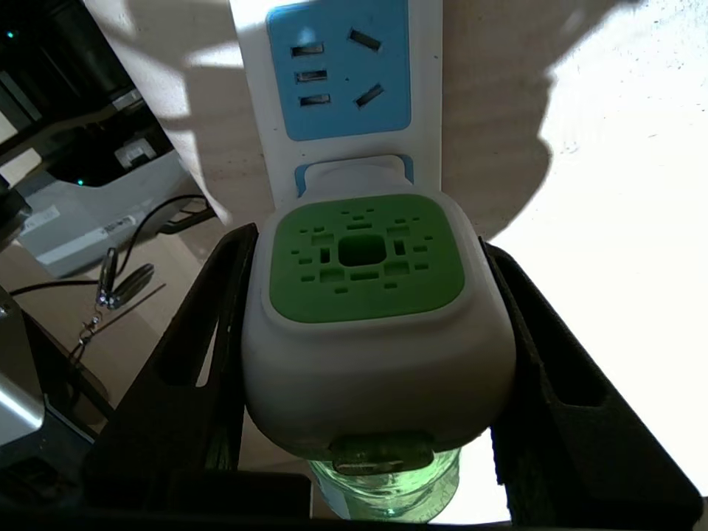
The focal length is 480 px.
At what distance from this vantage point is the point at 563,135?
170mm

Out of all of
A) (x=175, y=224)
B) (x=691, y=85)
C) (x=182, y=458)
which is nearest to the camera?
(x=182, y=458)

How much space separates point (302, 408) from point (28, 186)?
0.840 m

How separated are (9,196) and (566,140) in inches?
16.10

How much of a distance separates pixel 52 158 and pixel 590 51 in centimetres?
81.3

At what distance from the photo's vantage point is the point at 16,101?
61.8cm

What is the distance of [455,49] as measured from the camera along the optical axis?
15.8cm

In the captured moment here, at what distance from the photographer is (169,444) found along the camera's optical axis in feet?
0.220

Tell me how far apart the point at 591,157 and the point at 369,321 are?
13.1cm

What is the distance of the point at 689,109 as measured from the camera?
0.159 m

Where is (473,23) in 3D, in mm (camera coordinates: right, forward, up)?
(37, 152, 77)

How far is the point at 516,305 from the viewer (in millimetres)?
97

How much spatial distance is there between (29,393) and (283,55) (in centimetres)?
30.2

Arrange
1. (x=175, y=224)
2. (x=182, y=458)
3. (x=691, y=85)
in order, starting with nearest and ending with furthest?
(x=182, y=458), (x=691, y=85), (x=175, y=224)

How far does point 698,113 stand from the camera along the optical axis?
159 mm

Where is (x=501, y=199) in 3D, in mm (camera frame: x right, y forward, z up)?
(57, 188, 26)

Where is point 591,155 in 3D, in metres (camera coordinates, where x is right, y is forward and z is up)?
(0.083, 0.173, 0.039)

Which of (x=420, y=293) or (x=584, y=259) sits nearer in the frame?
(x=420, y=293)

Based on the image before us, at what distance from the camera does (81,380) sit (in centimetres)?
35.3

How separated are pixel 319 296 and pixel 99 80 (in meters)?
0.701

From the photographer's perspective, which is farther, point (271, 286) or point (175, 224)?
point (175, 224)

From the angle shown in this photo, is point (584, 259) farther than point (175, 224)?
No

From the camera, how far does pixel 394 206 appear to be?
10.3 centimetres
